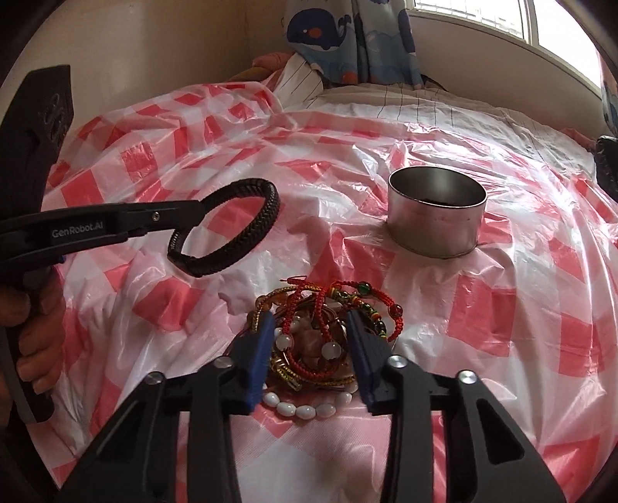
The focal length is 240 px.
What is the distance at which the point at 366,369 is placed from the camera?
7.5cm

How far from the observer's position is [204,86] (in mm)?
432

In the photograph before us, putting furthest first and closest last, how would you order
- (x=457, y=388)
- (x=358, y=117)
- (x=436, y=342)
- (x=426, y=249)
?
(x=358, y=117) > (x=426, y=249) > (x=436, y=342) > (x=457, y=388)

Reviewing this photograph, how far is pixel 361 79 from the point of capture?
28.55 inches

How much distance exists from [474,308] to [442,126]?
0.578 meters

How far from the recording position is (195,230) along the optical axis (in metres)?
0.216

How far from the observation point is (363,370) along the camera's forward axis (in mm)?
77

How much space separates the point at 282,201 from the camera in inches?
8.85

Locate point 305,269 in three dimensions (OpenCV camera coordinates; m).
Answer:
(-0.004, 0.008, 0.188)

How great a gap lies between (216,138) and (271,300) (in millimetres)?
454

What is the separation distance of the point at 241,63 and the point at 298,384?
1.358 meters

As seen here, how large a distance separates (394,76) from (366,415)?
1040mm

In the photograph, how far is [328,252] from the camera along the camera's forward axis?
191mm

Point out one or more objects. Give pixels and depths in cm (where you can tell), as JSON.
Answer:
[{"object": "tin", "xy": [437, 211], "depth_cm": 16.3}, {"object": "stiff black braided bracelet", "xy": [236, 228]}]

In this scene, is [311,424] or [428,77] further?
[428,77]

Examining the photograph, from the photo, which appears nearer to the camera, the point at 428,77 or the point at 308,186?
the point at 308,186

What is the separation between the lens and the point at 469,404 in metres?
0.051

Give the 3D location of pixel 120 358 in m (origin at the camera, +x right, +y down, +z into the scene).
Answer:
(-0.132, 0.068, 0.114)
